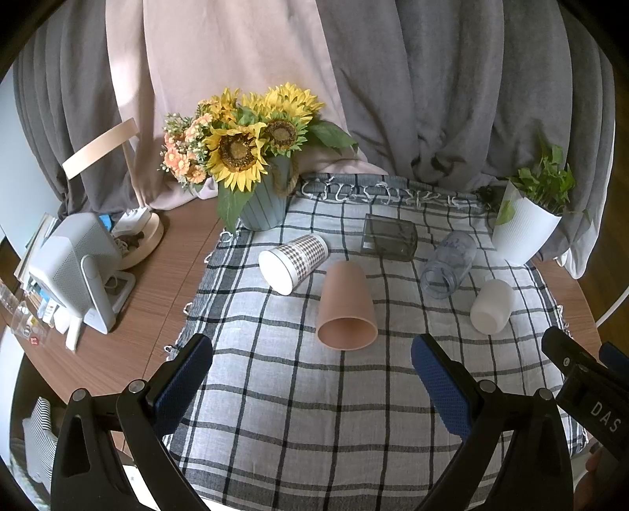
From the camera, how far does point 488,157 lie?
1.422 feet

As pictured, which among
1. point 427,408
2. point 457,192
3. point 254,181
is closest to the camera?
point 427,408

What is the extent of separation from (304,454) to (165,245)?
48.3 cm

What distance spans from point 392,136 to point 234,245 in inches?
15.11

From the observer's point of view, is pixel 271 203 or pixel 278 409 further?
pixel 271 203

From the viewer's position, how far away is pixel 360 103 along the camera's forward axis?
42.8cm

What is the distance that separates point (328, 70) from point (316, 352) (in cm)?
52.5

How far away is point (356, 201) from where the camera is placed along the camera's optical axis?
521 millimetres

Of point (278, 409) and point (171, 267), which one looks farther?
point (171, 267)

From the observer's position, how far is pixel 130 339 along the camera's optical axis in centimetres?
31.5

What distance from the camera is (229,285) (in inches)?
14.96

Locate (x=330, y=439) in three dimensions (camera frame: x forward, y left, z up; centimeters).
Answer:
(22.5, -2.2, -19.7)

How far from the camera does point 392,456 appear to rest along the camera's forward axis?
20.3cm

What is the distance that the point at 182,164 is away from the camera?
0.264m

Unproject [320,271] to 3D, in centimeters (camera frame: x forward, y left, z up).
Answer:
(39.6, -1.4, -0.7)

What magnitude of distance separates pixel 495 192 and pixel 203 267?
0.683 metres

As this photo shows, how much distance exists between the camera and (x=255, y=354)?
0.989 feet

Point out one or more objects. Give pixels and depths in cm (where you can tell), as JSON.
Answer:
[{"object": "sunflower vase", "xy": [262, 204], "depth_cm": 41.6}, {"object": "houndstooth paper cup", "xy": [293, 261], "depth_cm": 33.4}, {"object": "checked cloth", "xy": [299, 413], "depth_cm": 24.9}, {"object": "wooden table", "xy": [157, 295], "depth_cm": 37.8}, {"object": "dark square glass", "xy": [389, 238]}, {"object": "white cup", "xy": [491, 307], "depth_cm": 26.7}]
